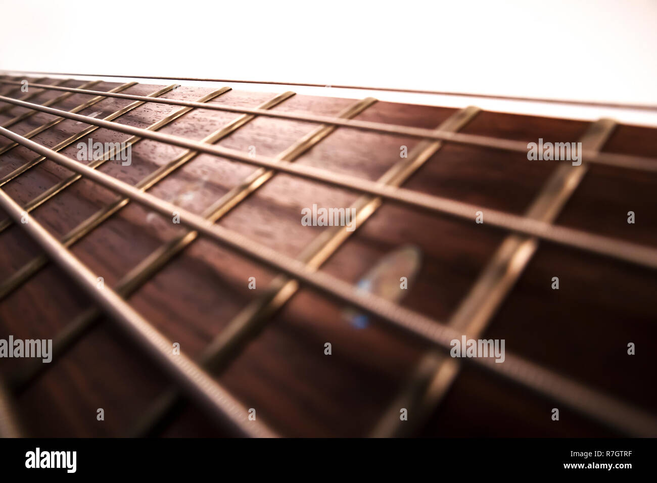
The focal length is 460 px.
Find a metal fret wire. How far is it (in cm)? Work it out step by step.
Location: (288, 286)
Edge pixels: (133, 433), (472, 107)
Size in pixels = sqrt((472 - 133)^2 + (433 - 107)^2) = 470 px
Real size: about 3.8 cm
Distance from the camera = focal length * real size / size in pixels = 460 * 3.8 / 470 = 3.7 cm
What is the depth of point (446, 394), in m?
0.029
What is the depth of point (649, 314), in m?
0.030
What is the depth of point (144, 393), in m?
0.034
